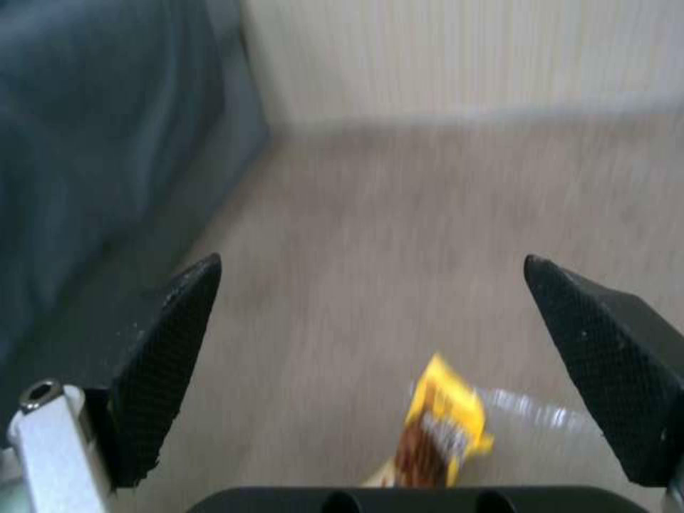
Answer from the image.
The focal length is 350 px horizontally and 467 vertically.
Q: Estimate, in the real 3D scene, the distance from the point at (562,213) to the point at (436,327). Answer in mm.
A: 165 millimeters or so.
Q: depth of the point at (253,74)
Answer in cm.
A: Roughly 68.1 centimeters from the viewpoint.
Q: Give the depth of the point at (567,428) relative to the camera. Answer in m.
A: Looks like 0.248 meters.
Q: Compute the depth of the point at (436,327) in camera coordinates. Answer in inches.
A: It's about 12.5 inches away.
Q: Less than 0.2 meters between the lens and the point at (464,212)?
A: Nope.
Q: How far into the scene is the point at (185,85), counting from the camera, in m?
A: It's 0.490 meters away.
